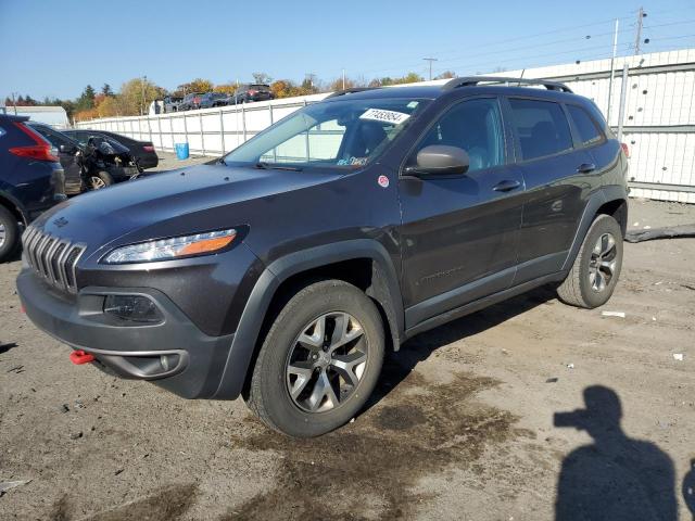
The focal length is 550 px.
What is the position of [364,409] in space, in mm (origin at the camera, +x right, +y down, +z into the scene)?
(100, 883, 3262)

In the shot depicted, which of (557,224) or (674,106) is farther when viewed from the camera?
(674,106)

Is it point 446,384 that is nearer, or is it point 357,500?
point 357,500

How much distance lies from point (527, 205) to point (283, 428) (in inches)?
88.7

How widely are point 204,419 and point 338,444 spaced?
82 cm

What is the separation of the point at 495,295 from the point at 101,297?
8.22ft

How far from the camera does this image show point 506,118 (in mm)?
3889

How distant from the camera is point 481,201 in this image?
11.5 ft

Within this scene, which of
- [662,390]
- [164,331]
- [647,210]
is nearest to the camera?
[164,331]

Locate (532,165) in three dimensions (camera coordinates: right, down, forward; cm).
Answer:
(133, -68, 396)

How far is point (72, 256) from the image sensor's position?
8.58ft

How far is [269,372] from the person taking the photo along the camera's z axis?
105 inches

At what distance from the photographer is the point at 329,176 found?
10.0ft

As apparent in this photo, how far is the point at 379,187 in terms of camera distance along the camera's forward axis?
9.96 ft

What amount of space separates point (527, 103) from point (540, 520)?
2.95m

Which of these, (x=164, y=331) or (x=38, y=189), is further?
(x=38, y=189)

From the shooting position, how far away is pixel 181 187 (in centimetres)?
308

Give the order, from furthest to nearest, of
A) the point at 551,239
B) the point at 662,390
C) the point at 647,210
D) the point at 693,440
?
1. the point at 647,210
2. the point at 551,239
3. the point at 662,390
4. the point at 693,440

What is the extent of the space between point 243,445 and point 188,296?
983 mm

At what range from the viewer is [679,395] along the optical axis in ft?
11.2

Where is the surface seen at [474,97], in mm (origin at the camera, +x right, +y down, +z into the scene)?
(846, -1092, 3688)

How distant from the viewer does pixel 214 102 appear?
34906 millimetres

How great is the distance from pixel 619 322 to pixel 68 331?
4.17 meters
